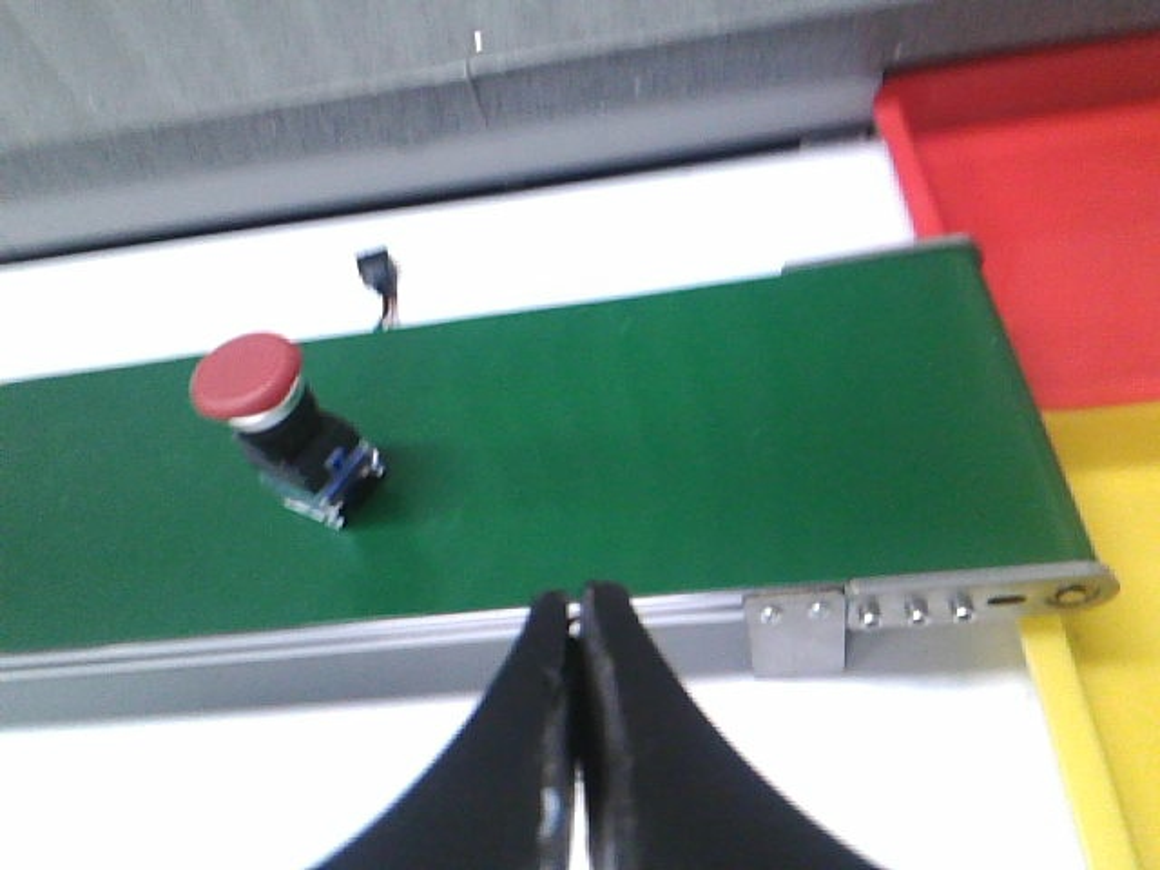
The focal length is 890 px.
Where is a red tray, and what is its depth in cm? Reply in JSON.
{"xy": [1024, 153], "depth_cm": 49.0}
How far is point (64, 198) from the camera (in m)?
0.582
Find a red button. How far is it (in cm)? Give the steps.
Position in the image: (247, 376)
Edges: (191, 387), (299, 363)
Size in the image = √((299 − 191)² + (387 − 363)²) = 111 px
Real size ≈ 3.6 cm
Depth = focal length × real size / size in the image = 890 × 3.6 / 111 = 28.9 cm
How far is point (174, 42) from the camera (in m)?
0.573
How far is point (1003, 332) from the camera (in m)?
0.337
